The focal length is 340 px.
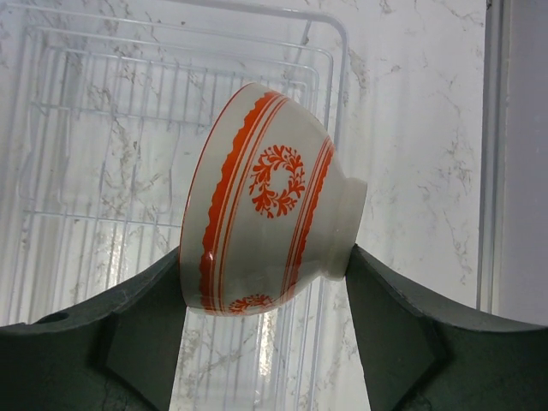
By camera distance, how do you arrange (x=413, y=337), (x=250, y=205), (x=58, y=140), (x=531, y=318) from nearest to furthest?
(x=413, y=337) < (x=250, y=205) < (x=58, y=140) < (x=531, y=318)

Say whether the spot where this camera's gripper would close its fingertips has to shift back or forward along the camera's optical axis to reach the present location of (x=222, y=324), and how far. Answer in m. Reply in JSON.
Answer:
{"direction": "forward", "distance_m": 0.218}

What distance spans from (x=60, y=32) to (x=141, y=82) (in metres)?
0.103

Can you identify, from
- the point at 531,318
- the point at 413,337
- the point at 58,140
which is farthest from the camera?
the point at 531,318

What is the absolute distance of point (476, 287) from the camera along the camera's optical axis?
39.4cm

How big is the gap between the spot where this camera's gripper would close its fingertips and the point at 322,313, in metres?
0.256

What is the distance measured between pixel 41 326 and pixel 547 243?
0.479 metres

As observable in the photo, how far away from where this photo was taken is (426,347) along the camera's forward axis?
6.8cm

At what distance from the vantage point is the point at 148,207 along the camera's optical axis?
0.365 metres

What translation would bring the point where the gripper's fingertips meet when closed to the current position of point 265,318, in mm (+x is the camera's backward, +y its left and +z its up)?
(-222, 5, -104)

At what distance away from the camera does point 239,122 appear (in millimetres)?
120

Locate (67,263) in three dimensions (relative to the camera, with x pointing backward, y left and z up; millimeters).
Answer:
(-355, 220, -61)

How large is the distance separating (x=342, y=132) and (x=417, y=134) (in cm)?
9.2

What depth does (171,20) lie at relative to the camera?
0.377 m

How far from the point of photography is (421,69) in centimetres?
40.0

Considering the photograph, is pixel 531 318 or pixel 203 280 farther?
pixel 531 318

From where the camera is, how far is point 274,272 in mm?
123

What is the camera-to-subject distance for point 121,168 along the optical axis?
36.5 centimetres

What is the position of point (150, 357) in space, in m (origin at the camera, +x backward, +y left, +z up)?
(-0.094, 0.035, -0.043)

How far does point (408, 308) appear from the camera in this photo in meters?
0.079

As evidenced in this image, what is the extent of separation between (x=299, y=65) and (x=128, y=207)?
25.0 cm

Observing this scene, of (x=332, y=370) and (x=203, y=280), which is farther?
(x=332, y=370)

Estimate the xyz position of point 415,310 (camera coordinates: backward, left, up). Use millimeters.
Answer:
(-78, -33, -24)

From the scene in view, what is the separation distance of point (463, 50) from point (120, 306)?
47.4 cm

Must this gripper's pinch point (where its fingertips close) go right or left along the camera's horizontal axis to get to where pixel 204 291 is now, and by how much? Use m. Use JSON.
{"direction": "left", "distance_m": 0.023}

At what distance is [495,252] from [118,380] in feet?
1.533

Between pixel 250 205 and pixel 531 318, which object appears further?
pixel 531 318
